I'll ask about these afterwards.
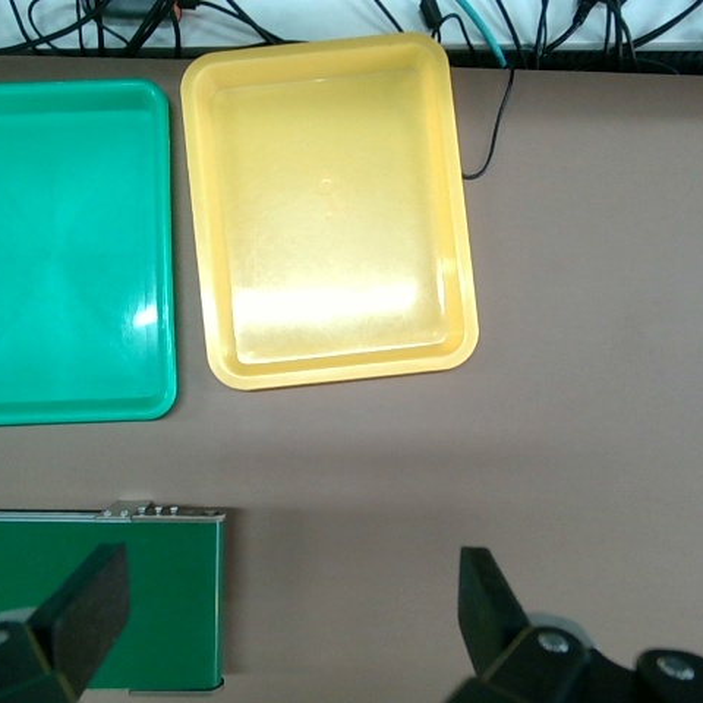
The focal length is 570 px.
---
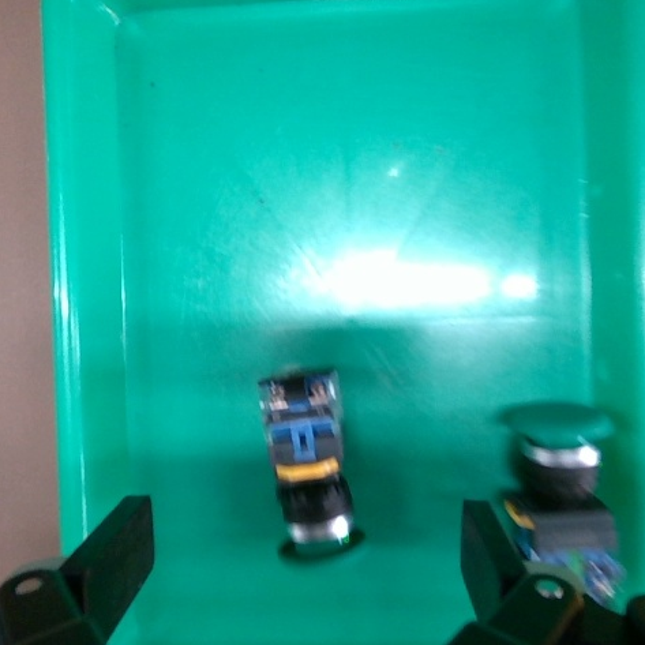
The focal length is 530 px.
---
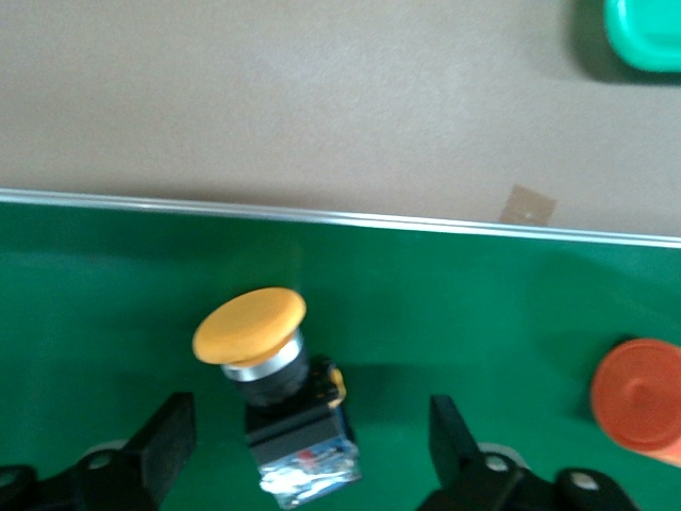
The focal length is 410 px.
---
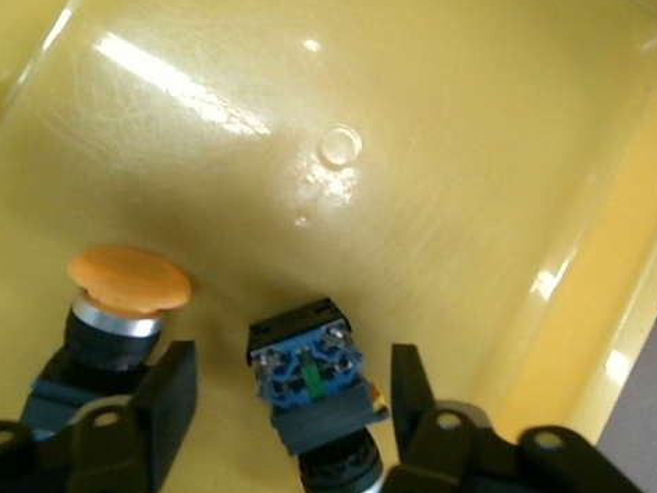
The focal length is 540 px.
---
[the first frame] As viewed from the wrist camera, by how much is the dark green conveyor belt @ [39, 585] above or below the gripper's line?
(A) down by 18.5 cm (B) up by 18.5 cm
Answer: A
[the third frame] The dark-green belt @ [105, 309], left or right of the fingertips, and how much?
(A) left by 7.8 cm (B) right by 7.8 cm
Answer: A
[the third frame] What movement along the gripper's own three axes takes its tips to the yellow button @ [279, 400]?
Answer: left by 1.4 cm / up by 0.5 cm / back by 0.5 cm
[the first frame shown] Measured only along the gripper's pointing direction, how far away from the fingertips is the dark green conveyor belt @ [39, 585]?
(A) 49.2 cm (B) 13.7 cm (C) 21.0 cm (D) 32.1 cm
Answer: D
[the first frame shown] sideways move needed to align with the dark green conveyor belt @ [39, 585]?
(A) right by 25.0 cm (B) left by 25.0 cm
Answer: B
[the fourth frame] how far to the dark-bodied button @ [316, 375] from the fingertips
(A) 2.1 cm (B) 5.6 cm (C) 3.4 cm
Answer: A
